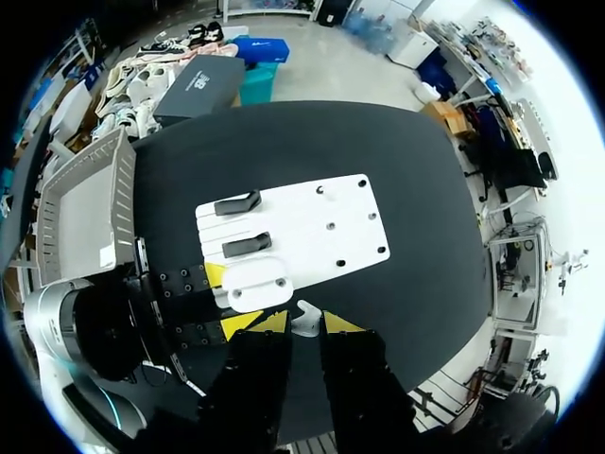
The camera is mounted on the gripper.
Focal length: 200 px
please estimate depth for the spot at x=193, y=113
Looks like 41.7 cm.
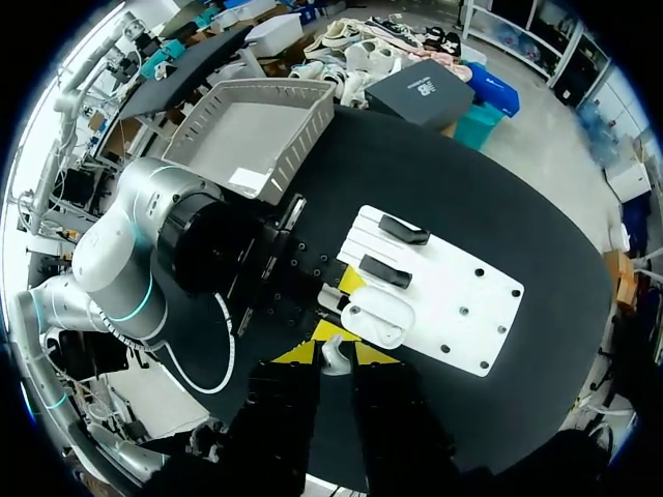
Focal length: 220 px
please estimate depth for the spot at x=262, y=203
Looks like 35.7 cm.
